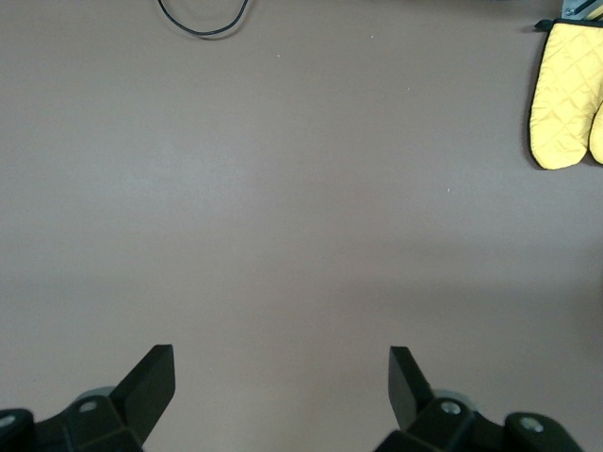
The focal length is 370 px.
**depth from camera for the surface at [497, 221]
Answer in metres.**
0.609 m.

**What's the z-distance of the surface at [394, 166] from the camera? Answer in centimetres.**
60.3 cm.

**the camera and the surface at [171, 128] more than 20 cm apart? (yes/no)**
Yes.

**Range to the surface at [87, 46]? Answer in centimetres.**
59.2 cm.

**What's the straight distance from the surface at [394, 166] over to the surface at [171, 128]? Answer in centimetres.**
37.2 cm.

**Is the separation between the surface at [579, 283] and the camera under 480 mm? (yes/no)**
No.

